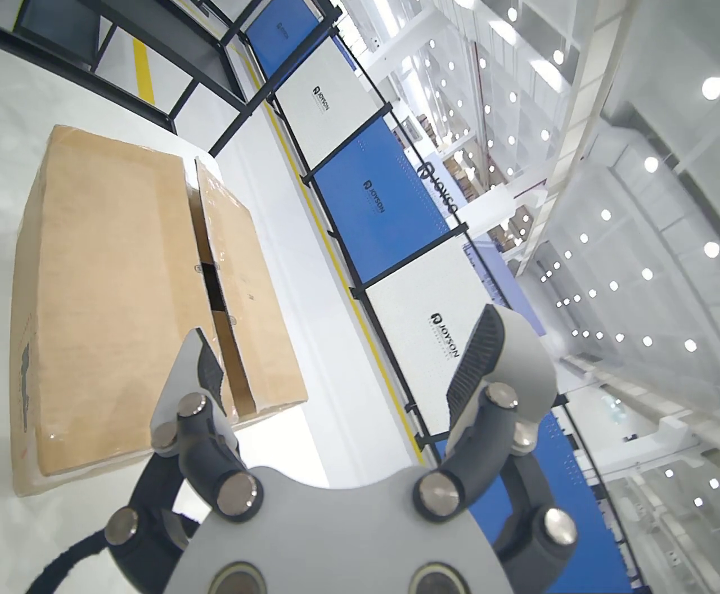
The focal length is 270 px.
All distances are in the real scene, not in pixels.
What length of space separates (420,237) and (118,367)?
2455mm

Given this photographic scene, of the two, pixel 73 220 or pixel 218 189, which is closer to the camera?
pixel 73 220

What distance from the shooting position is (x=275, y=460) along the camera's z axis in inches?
17.94

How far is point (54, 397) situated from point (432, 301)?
2381 millimetres

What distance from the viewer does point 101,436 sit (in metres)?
0.171

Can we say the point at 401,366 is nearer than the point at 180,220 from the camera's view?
No

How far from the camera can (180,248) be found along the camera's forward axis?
0.893 feet

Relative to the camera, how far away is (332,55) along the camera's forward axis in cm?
271.4

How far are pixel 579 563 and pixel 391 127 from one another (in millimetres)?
3774

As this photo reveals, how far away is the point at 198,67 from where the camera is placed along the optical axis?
639 mm

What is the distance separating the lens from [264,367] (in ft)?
0.974

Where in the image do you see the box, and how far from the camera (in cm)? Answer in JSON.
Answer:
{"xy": [113, 270], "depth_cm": 21.9}

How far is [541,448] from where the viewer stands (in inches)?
74.76

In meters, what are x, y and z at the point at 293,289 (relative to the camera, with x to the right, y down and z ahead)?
(-0.379, -0.067, 1.837)

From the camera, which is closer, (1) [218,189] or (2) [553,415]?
(1) [218,189]

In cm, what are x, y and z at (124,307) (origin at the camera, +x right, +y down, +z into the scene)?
(-18.0, 0.5, 21.5)

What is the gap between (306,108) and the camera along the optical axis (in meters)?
2.896

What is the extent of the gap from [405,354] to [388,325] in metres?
0.294
